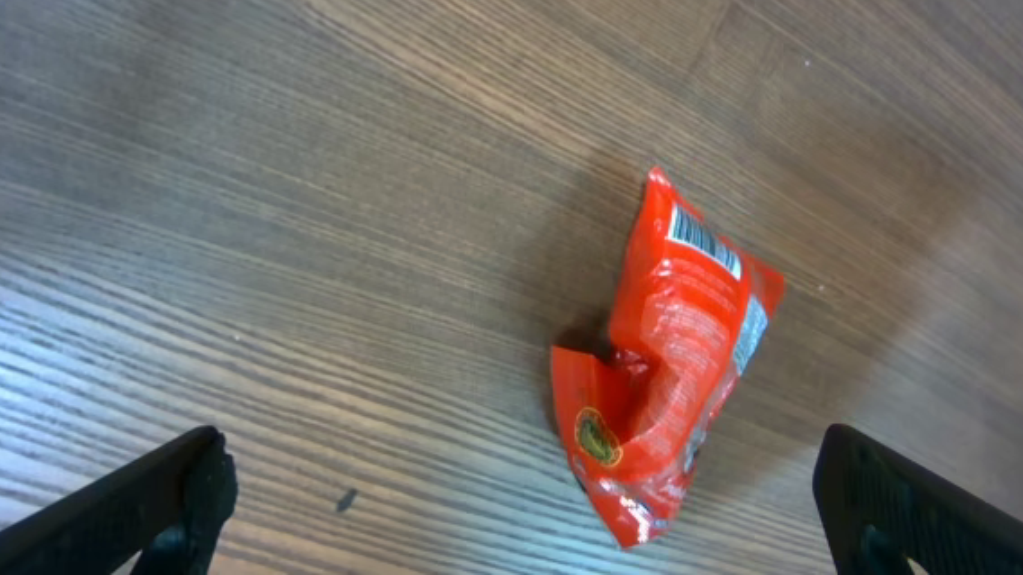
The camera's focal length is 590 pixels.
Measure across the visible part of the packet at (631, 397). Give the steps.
Physical span ~ 13.2 cm
Edges: (586, 491), (710, 233)
Span in the image = sqrt((710 - 586)**2 + (491 - 233)**2) = 286 px
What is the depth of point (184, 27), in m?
0.209
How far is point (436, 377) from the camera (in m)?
0.268
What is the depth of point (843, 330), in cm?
33.2
